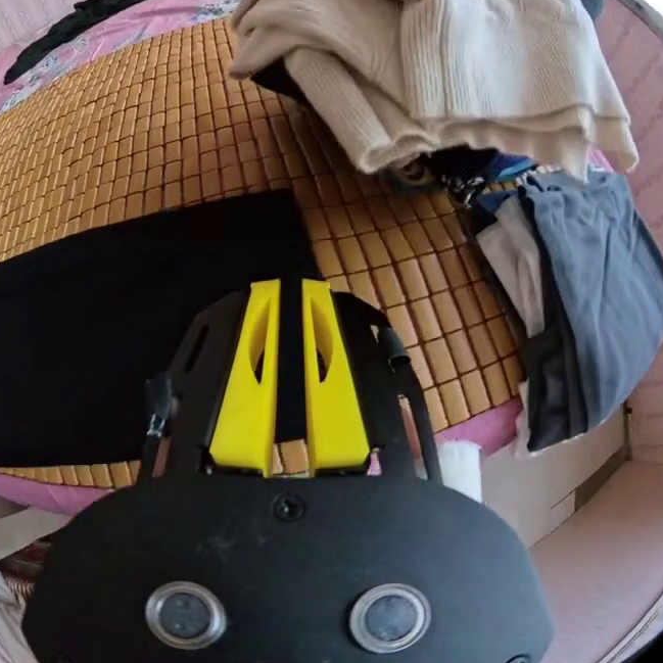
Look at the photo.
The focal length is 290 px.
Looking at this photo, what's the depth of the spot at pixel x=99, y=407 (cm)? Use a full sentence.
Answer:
The z-distance from the camera to the spot at pixel x=99, y=407 is 23.7 cm.
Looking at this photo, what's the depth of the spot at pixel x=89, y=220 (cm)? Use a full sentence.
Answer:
The z-distance from the camera to the spot at pixel x=89, y=220 is 27.5 cm.
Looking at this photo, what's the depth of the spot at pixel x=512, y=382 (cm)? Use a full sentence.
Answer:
The z-distance from the camera to the spot at pixel x=512, y=382 is 29.2 cm.
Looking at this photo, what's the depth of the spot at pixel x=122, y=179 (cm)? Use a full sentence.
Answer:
The z-distance from the camera to the spot at pixel x=122, y=179 is 29.1 cm.
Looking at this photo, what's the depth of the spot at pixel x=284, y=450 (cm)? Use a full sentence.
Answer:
The z-distance from the camera to the spot at pixel x=284, y=450 is 26.5 cm.
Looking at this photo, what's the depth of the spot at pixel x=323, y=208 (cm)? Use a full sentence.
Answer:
The z-distance from the camera to the spot at pixel x=323, y=208 is 31.0 cm.
